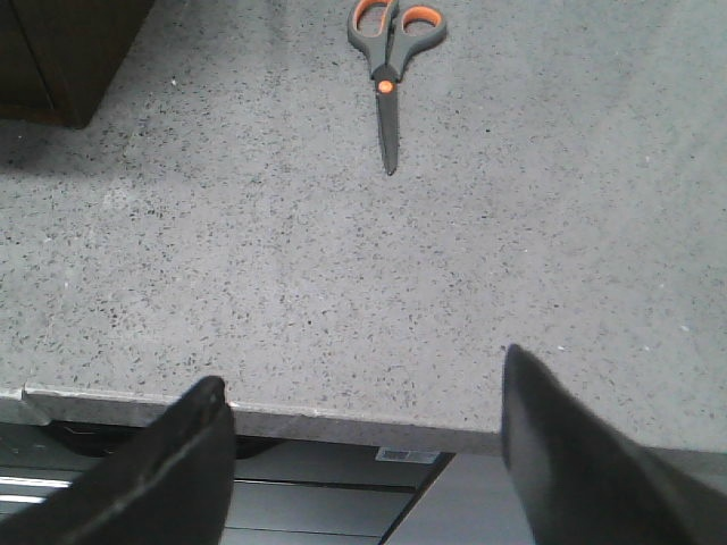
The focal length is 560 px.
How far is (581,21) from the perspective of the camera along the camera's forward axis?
49.4cm

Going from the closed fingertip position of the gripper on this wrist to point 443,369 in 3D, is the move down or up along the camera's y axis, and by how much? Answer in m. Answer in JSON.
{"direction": "down", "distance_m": 0.025}

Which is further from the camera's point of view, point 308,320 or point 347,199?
point 347,199

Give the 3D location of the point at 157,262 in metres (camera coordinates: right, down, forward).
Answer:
(-0.110, 0.002, 0.306)

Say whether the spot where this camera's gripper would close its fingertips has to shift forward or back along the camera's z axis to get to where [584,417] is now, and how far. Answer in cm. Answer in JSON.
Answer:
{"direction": "back", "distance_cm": 2.6}

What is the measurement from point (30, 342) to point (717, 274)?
38.4 cm

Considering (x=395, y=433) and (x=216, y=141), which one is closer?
(x=395, y=433)

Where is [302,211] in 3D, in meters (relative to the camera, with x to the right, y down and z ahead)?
(-0.035, -0.029, 0.336)

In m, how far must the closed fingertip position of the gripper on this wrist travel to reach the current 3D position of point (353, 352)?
0.172

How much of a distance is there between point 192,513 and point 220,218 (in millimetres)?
250

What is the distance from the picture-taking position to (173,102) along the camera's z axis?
1.238ft

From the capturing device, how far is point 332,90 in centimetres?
40.4

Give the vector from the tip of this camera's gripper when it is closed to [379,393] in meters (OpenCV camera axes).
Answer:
(0.007, 0.034, 0.159)

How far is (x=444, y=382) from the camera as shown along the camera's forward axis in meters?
0.283

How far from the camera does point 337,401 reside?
0.890 feet

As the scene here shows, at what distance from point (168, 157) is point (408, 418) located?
0.706ft

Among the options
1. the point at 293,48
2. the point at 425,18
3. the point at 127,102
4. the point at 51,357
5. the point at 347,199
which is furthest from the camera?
the point at 425,18

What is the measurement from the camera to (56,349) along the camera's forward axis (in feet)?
0.894

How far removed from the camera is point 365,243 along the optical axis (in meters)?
0.328

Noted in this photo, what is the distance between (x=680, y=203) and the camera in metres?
0.374

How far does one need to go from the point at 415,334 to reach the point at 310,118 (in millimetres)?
174

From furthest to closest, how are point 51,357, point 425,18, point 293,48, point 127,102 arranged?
1. point 425,18
2. point 293,48
3. point 127,102
4. point 51,357

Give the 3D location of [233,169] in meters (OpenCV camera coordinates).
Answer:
(-0.079, -0.056, 0.350)

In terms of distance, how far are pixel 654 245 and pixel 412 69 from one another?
212 mm

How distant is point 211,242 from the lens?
316mm

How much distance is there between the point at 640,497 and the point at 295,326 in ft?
0.767

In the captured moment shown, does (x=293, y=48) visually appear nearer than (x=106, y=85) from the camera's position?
No
